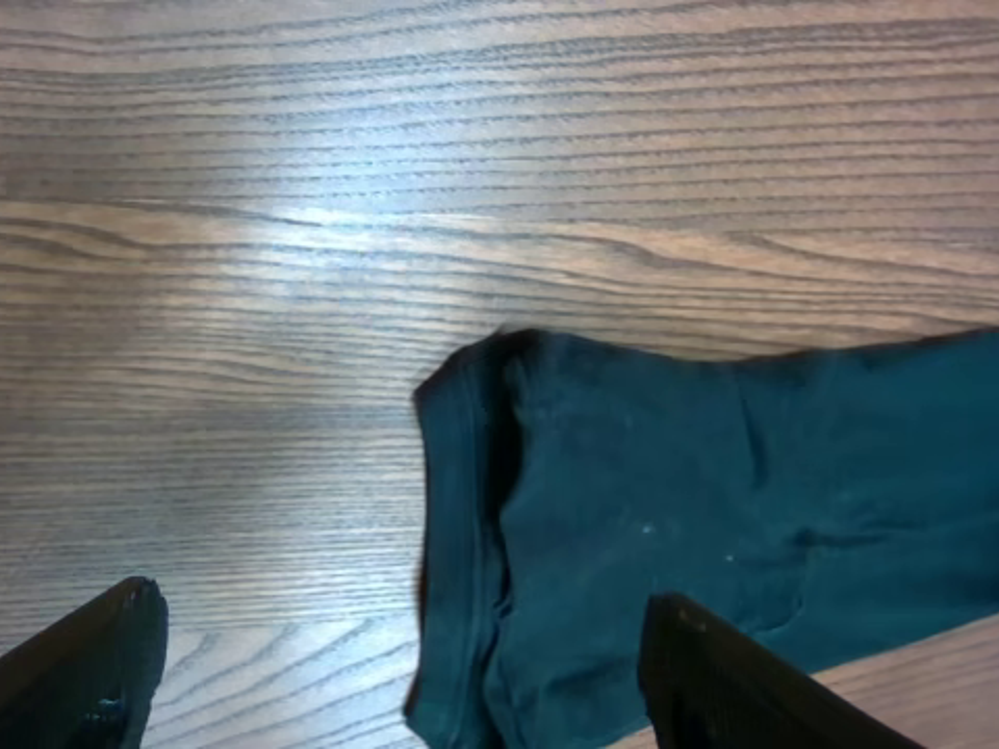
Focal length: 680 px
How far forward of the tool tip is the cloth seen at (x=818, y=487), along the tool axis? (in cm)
About 18.2cm.
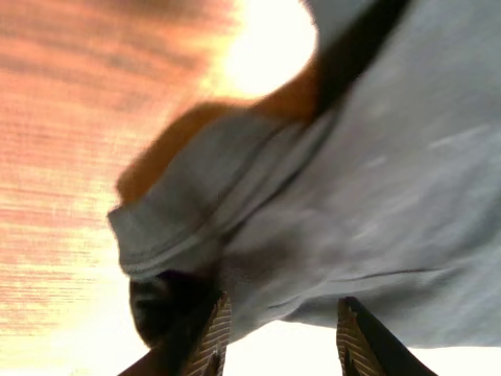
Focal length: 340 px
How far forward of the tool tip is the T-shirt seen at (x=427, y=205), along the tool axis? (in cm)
About 5.8cm.
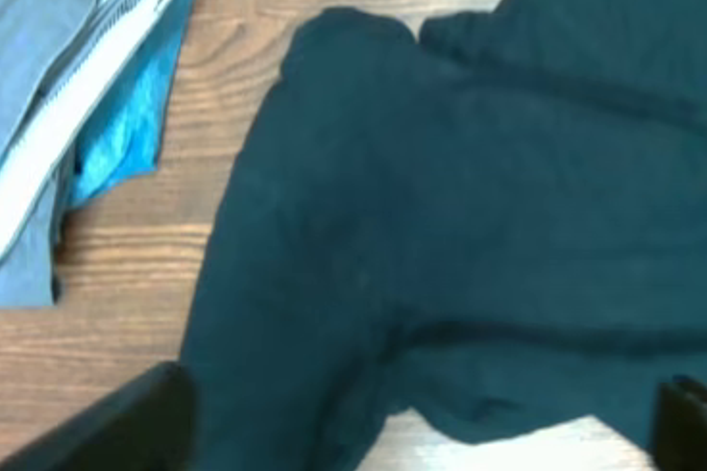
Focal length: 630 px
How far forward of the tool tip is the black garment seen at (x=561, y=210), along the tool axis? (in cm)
About 26.1cm.
